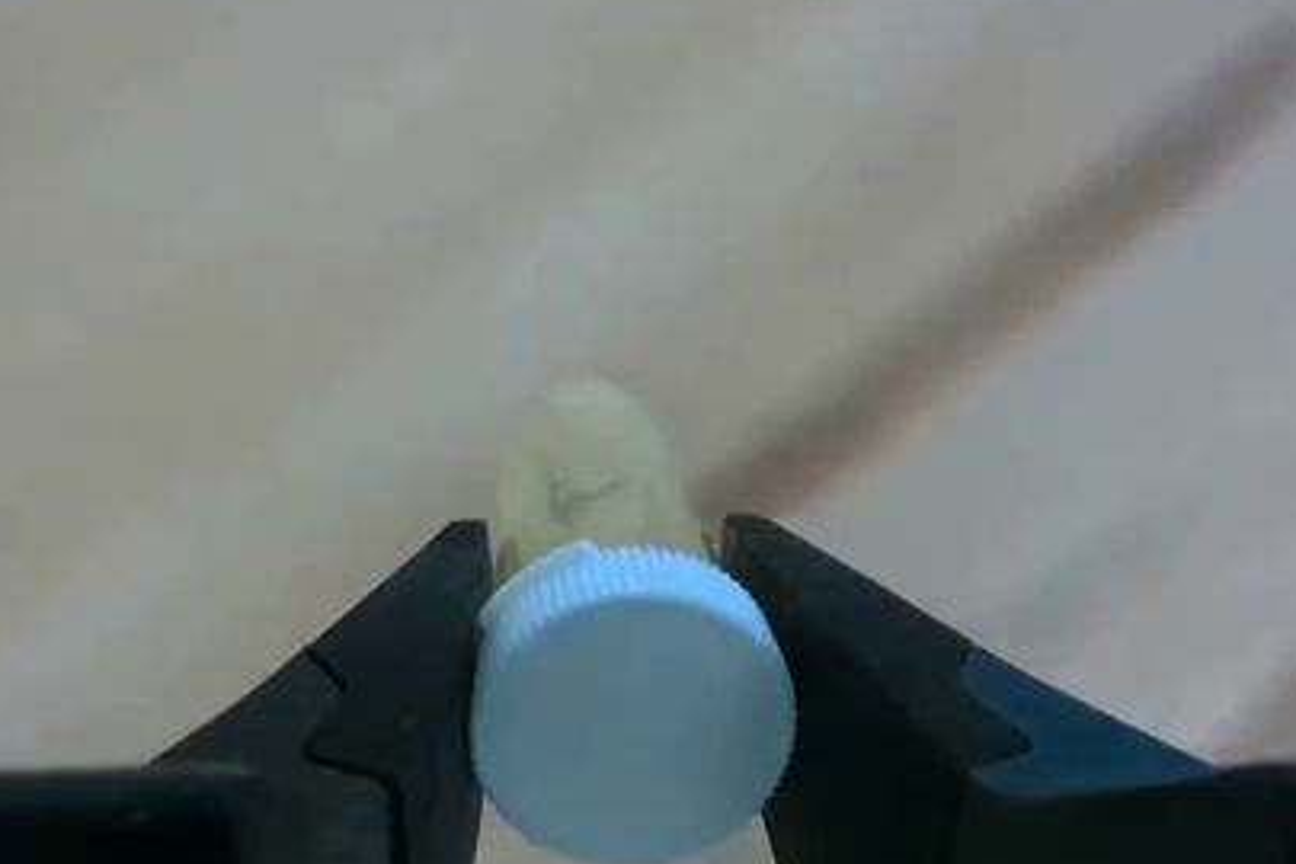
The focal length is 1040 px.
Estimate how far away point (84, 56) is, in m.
0.17
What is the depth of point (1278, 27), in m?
0.22
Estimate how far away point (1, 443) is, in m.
0.17
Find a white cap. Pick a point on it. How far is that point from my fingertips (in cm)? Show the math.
Where the fingertips would meet: at (602, 569), depth ≈ 11.0 cm
White cap: at (635, 692), depth ≈ 8.0 cm
Forward = object depth - fingertip depth = 8.0 - 11.0 = -3.0 cm
Right of the fingertips ≈ 0.0 cm
Down from the fingertips ≈ 0.4 cm
Total distance = sqrt(forward^2 + right^2 + down^2) = sqrt((-3.0)^2 + 0.0^2 + 0.4^2) = 3.0 cm
